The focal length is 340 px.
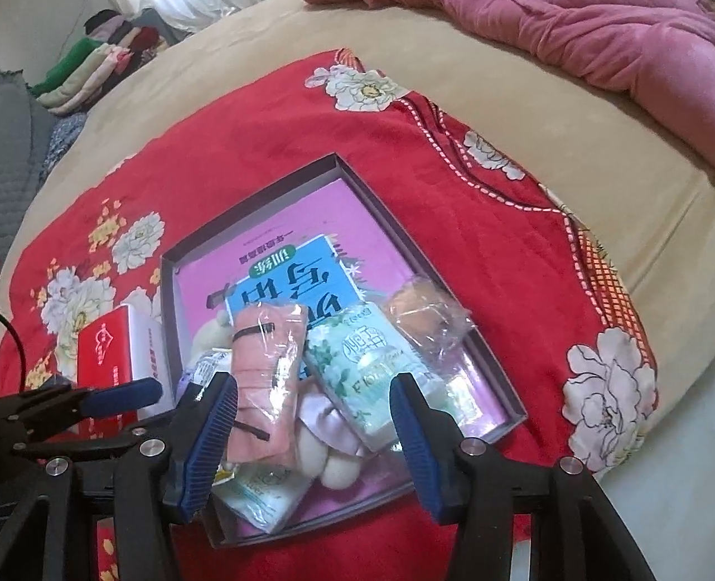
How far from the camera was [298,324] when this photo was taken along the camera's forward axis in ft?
0.628

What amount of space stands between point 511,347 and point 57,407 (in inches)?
11.28

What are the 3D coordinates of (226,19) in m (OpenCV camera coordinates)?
(-0.556, -1.257, 1.138)

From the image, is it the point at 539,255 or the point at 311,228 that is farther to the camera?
the point at 311,228

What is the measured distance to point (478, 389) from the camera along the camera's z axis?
8.61 inches

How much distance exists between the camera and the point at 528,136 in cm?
32.7

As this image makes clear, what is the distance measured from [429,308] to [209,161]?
1.343ft

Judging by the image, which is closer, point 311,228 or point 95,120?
point 311,228

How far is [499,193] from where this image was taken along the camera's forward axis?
28.5 cm

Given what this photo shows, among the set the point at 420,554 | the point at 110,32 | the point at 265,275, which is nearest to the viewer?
the point at 420,554

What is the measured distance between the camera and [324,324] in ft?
0.646

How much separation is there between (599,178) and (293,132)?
36.6 cm

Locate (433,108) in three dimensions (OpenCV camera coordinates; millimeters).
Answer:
(93, -208, 352)

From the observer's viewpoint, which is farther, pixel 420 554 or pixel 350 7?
pixel 350 7

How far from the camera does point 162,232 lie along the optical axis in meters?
0.404

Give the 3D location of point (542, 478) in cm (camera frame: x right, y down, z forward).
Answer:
(4.9, 4.7, 6.9)

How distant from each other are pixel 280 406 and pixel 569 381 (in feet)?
0.608

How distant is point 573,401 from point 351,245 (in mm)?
223

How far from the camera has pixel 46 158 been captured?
941mm

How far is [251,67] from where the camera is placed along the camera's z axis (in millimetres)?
636

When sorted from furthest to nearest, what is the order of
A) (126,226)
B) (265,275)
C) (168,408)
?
(126,226), (265,275), (168,408)

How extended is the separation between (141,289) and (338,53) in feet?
1.707

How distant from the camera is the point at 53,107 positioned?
107.1 centimetres
